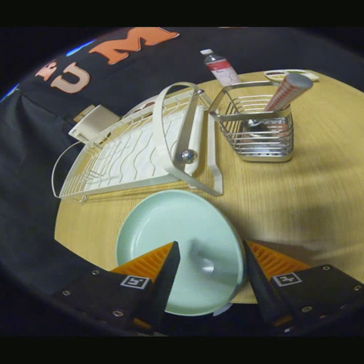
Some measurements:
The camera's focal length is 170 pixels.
Q: Say the depth of the wooden table at (340, 177).
A: 13.0 centimeters
Q: in the picture how much farther away the dish rack at (138, 146) is than the spot at (211, 277)
A: 24.8 centimeters
Q: Quick one: depth of the spot at (211, 277)?
A: 14.6 centimeters
Q: Determine whether the spot at (336, 127) or the spot at (125, 128) is closer to the camera.
A: the spot at (336, 127)
Q: Guess how far the spot at (325, 191) is from the lens.
A: 13.6 centimeters
